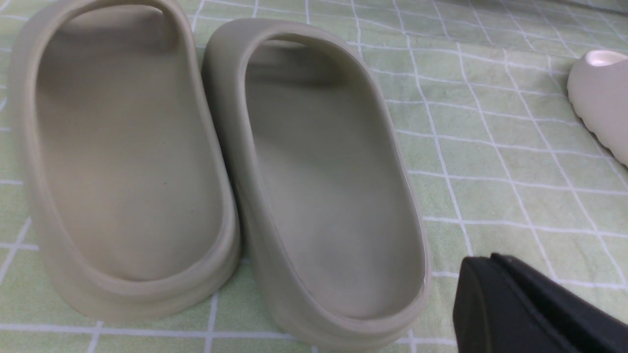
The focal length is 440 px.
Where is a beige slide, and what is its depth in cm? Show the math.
Location: (314, 186)
Opposite edges: (238, 201), (400, 159)
Apparent size = √((400 - 238)² + (201 - 159)²) = 167 px
Actual size ≈ 9.3 cm
Distance from the camera = focal length · actual size / apparent size = 440 · 9.3 / 167 = 24.5 cm
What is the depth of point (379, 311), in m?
0.20
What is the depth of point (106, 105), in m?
0.27
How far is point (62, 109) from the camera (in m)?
0.26
